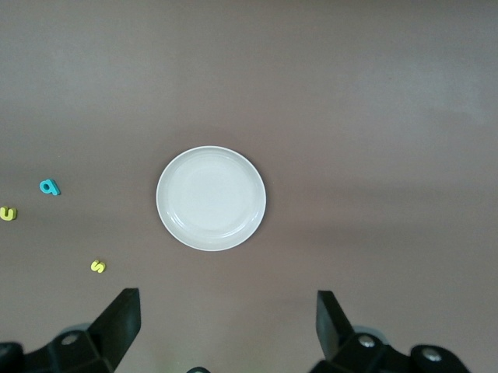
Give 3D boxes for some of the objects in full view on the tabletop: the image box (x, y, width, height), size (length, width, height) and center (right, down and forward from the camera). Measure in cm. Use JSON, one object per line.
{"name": "white plate", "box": [156, 146, 110, 105], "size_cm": [19.5, 19.4, 1.8], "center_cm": [-6.9, 2.4, 56.4]}

